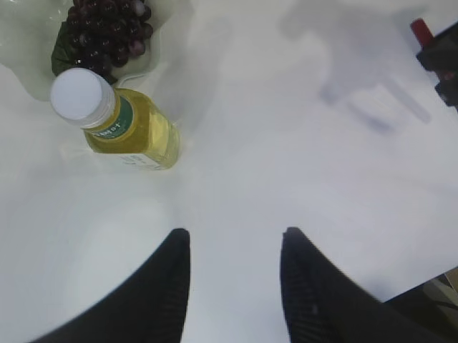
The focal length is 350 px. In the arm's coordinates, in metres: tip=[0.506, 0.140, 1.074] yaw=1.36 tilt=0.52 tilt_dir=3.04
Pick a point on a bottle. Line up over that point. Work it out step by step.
Bottle: pixel (132, 129)
Going straight down, the gripper lands at: (248, 223)
Gap right in the picture ~ -0.099 m
Gap up in the picture ~ 0.084 m
Picture right, in the arm's axes = (cos(yaw), sin(yaw)) = (cos(1.36), sin(1.36)) = (0.209, 0.978)
Picture up, in the arm's axes = (-sin(yaw), cos(yaw)) = (-0.978, 0.209)
Move = gap right * picture right + gap up * picture up = -0.099 * (0.209, 0.978) + 0.084 * (-0.978, 0.209) = (-0.103, -0.079) m
New position = tip + move = (0.506, 0.140) + (-0.103, -0.079) = (0.403, 0.061) m
Distance to move = sqrt((-0.103)**2 + (-0.079)**2) = 0.130 m
Already lined up (within 0.02 m)? 0.130 >= 0.02, so no
